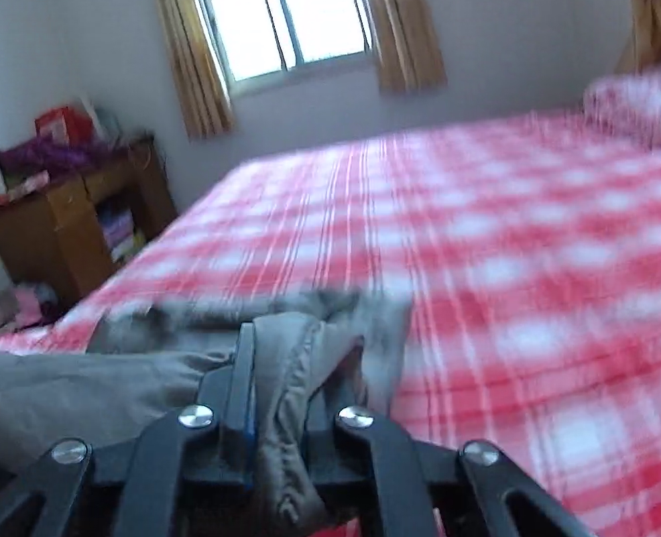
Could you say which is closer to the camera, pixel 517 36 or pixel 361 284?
pixel 361 284

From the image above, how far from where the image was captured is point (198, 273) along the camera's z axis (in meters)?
0.804

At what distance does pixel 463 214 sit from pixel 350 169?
57.2 cm

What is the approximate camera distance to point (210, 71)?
2.196 m

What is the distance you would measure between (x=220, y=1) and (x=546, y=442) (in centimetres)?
271.7

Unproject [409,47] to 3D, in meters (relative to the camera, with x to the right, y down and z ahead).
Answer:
(0.473, -1.188, 1.999)

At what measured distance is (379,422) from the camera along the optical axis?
0.084 meters

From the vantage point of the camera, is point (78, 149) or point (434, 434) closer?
point (434, 434)

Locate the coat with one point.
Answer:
(29,399)

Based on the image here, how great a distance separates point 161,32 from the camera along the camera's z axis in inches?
85.28

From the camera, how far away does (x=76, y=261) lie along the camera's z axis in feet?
5.711

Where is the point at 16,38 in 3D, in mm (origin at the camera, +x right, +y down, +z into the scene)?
(-1991, -1474, 1759)

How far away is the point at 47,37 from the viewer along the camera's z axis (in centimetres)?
203.1

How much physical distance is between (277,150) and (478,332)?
2207 millimetres

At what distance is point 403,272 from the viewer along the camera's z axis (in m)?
0.658

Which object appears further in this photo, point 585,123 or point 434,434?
point 585,123

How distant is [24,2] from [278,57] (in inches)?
73.89

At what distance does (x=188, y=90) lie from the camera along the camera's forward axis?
7.388ft
